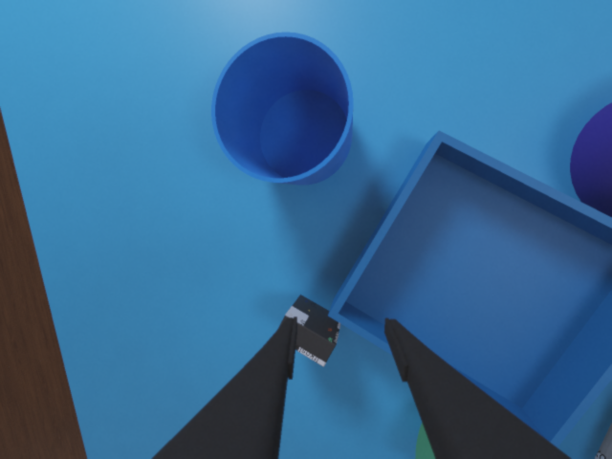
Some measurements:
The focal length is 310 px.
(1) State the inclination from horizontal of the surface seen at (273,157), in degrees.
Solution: 0
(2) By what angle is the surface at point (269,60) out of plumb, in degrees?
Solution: 3
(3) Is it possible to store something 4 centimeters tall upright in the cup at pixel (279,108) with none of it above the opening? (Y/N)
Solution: Y
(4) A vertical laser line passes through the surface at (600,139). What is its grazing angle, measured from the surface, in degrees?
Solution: 0
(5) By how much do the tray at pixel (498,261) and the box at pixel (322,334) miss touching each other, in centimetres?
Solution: 1
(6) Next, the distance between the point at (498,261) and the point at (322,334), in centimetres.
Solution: 15
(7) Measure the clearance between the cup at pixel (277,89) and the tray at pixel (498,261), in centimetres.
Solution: 5
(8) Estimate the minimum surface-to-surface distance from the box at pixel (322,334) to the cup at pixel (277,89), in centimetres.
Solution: 10
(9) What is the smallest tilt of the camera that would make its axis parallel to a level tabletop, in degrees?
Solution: 79
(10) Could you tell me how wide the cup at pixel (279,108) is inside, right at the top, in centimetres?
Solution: 9
